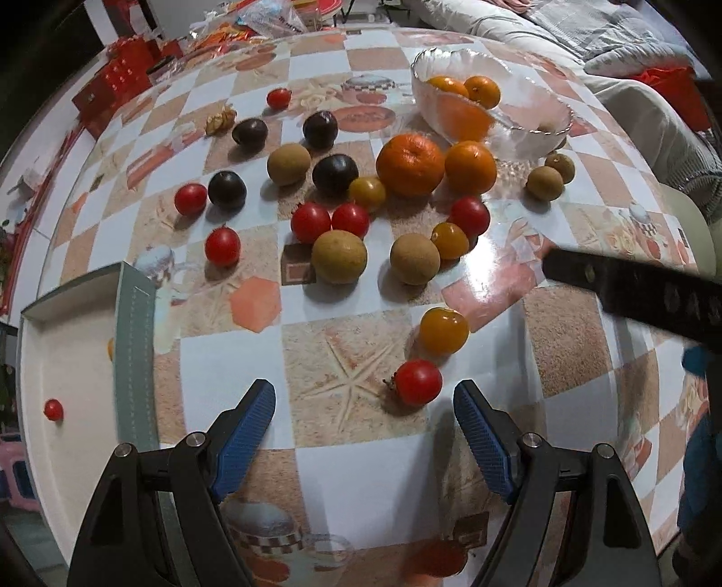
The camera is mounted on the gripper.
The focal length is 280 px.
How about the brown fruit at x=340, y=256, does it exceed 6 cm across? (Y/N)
N.
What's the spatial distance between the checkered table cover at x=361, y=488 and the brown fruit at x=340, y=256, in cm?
Roughly 11.1 cm.
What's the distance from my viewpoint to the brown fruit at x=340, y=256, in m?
It's roughly 0.125 m from the lens.
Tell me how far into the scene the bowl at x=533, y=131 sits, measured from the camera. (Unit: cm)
Maybe 11.8 cm.
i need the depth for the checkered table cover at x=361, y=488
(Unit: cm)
Around 11.5 cm.
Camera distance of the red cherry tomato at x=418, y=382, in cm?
It's roughly 11.3 cm from the lens.
